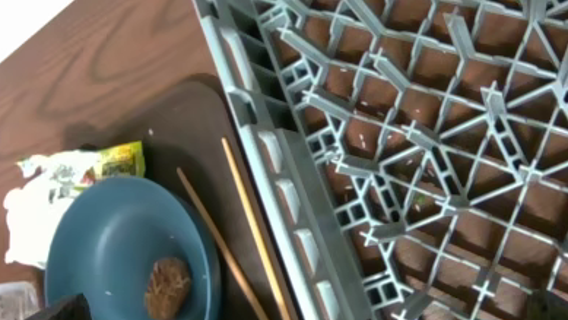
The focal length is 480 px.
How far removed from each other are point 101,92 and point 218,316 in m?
0.29

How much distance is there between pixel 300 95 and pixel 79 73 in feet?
0.98

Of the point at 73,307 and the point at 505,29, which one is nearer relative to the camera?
the point at 73,307

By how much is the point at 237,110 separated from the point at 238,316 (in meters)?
0.20

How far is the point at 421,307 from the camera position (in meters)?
0.33

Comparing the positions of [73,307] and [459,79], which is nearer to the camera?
[73,307]

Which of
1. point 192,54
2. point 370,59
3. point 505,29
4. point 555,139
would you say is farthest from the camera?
point 192,54

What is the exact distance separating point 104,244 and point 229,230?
15.2 cm

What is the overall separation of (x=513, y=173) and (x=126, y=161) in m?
0.38

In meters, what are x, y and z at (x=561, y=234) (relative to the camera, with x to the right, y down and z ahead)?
(0.196, 0.053, 0.322)

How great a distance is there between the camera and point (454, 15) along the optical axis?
0.29m

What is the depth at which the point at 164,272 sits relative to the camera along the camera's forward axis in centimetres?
45.5

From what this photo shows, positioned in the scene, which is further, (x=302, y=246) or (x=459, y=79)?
(x=459, y=79)

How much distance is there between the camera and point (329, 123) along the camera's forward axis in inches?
16.11

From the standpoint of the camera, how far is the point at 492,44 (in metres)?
0.35

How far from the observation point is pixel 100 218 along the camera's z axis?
49.8 centimetres

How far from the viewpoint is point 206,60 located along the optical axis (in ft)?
1.60

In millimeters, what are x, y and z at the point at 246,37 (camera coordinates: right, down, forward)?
(-32, -105, 406)

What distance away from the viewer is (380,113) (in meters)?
0.39

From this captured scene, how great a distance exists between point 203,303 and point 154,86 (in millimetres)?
232

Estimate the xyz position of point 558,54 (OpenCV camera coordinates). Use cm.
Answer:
(19.7, -7.5, 32.6)

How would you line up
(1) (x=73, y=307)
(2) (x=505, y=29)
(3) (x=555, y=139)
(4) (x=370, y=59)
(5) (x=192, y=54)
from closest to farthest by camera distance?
(1) (x=73, y=307), (3) (x=555, y=139), (2) (x=505, y=29), (4) (x=370, y=59), (5) (x=192, y=54)

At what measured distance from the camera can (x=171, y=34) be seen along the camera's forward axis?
1.682 ft
